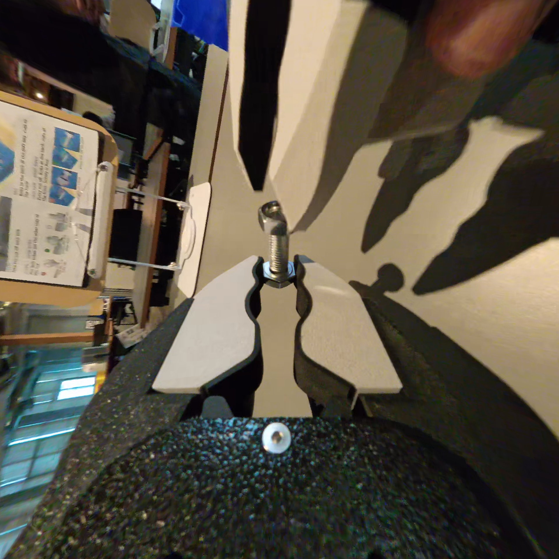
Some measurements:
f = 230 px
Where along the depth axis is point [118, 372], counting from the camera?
approximately 67 mm

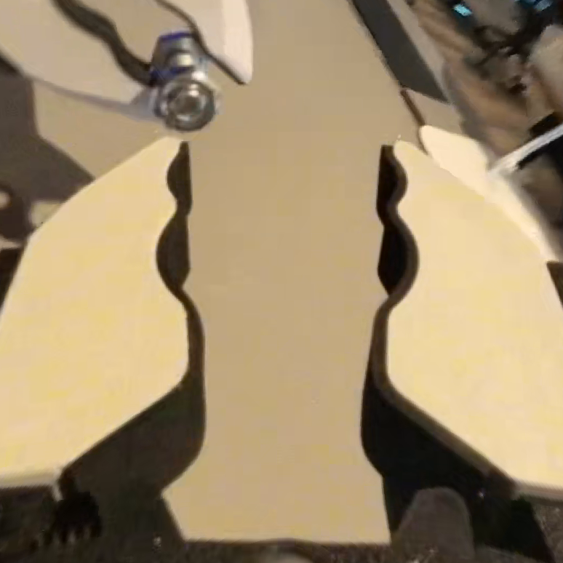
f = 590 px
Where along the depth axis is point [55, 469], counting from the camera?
approximately 66 mm

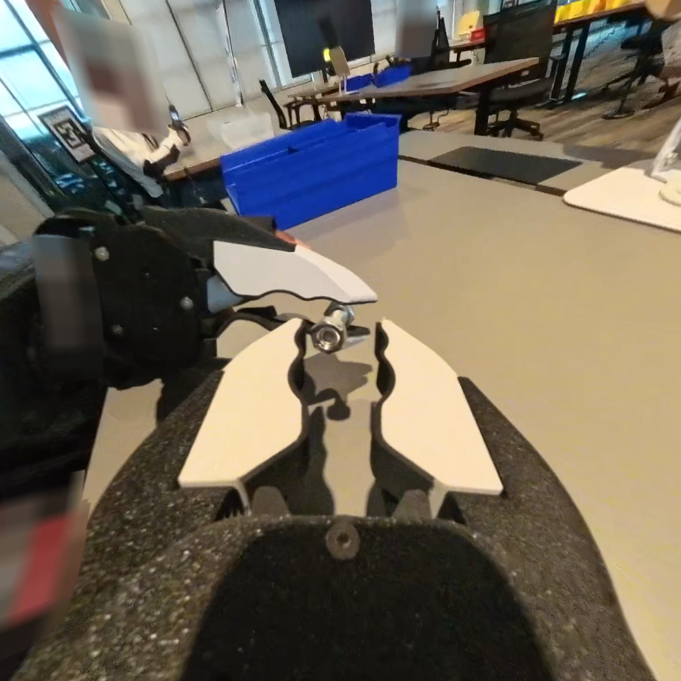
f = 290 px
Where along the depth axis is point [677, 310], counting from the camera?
approximately 216 mm

